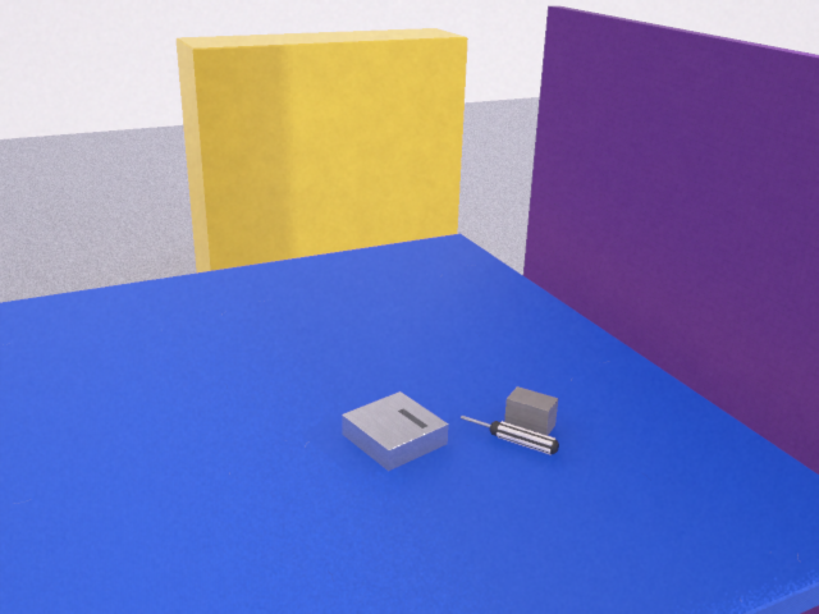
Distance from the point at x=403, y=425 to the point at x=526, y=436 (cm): 12.8 cm
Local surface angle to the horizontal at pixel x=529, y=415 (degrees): 90°
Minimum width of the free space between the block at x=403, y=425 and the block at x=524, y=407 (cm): 7.3 cm
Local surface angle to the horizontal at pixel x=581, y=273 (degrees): 90°
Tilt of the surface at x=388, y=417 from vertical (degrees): 90°
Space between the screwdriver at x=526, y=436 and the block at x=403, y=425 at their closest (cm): 3.5 cm
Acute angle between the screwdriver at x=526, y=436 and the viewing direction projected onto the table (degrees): 61°
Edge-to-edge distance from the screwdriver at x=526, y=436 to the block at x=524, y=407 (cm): 1.2 cm
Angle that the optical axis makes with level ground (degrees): 26°
